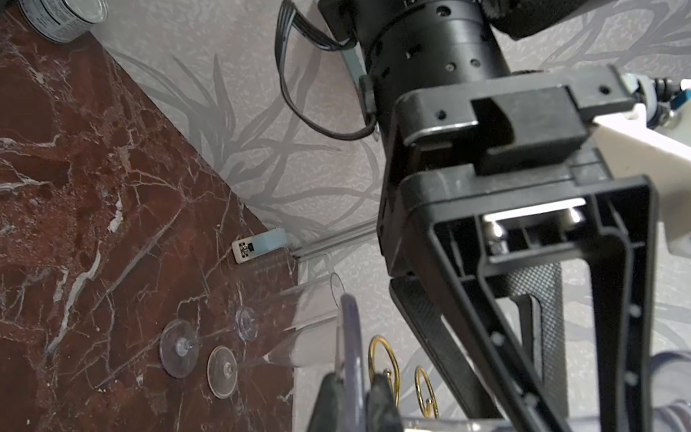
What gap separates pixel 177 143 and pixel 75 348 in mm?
348

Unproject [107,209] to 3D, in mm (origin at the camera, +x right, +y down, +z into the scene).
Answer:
(-306, -10, 505)

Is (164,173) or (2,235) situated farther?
(164,173)

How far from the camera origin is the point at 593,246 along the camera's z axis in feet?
0.348

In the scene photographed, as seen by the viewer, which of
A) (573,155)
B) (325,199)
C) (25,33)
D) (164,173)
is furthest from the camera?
(325,199)

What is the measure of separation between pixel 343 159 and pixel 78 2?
520 millimetres

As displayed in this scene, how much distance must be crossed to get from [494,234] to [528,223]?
13 millimetres

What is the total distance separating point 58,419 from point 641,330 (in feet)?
1.589

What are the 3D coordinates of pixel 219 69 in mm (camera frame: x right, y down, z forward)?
(-228, -247, 678)

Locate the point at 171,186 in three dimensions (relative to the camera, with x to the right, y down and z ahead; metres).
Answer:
(-0.280, -0.047, 0.628)

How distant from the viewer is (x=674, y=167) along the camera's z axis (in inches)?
5.06

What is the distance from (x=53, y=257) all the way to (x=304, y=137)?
0.474 meters

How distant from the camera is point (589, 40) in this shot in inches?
26.31

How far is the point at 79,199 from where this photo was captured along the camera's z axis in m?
0.472

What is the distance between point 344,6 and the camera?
0.181m

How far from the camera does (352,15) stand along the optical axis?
7.14 inches

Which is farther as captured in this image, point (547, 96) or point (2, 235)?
point (2, 235)

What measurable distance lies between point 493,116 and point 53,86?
22.27 inches

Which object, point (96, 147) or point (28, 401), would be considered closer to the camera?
point (28, 401)

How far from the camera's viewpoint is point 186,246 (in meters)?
0.627

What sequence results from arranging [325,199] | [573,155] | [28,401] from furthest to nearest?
[325,199] > [28,401] > [573,155]

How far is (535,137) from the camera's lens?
96 millimetres

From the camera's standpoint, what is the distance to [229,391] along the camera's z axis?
633 millimetres
